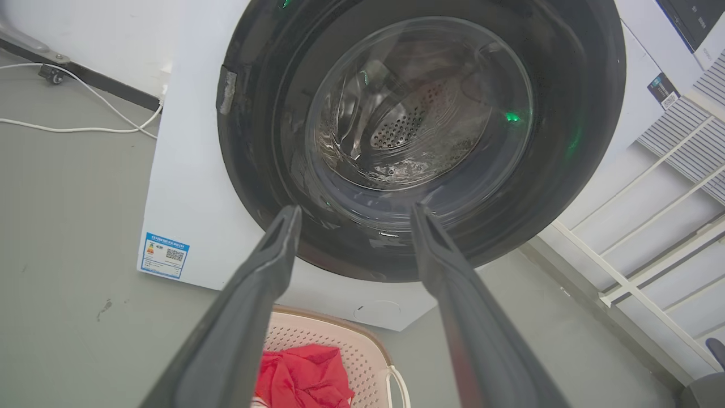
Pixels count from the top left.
### farther from camera: point <174, 339> than point <274, 38>?
Yes.

### How far does point <538, 209> lie from the point of view of this shot?
~42.7cm.

### Can you measure point <274, 38> to point <538, 209>?
~43.2cm.

### Does point <337, 331> fall at a range of less than 100cm from the camera?
Yes.

### How far back from the lens is point <158, 239>?
~47.2cm.

### What is the Euclidean distance between point <337, 331> and point <174, 339>?
~29.8cm.

### Estimate depth: point <653, 109>.
~42.0cm.

### distance from camera to point <362, 136>?
~42.8cm.

